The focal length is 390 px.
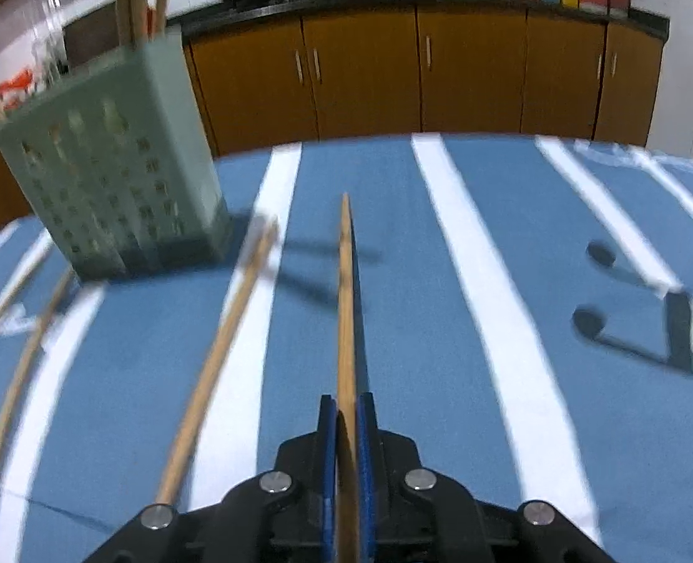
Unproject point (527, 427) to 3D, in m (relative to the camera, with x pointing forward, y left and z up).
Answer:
(0.136, -0.074, -0.058)

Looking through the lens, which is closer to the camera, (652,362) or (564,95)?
(652,362)

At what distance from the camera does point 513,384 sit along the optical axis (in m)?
0.152

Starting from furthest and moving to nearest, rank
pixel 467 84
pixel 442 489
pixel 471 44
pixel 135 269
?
pixel 467 84 → pixel 471 44 → pixel 135 269 → pixel 442 489

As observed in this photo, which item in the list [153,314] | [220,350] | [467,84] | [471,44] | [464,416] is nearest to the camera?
[464,416]

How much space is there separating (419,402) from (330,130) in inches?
51.84

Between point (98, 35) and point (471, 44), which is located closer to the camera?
point (471, 44)

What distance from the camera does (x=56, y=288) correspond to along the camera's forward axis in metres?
0.246

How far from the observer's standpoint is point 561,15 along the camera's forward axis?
99.7cm

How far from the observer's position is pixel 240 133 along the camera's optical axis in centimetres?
128.5

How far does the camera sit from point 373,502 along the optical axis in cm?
6.7

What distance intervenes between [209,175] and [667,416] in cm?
29.1

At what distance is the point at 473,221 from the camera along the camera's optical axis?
0.243 metres

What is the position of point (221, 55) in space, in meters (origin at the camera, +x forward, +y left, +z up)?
(1.080, 0.412, 0.764)

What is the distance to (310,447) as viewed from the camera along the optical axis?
3.49 inches

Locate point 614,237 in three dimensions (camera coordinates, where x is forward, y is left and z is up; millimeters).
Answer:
(221, -187, 35)

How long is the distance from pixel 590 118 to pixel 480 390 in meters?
1.661

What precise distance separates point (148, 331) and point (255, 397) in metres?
0.086

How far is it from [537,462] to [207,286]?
0.198m

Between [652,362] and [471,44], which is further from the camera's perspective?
[471,44]

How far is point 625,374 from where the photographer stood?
0.145 m

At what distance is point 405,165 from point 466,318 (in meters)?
0.170

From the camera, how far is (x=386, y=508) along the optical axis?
0.065m
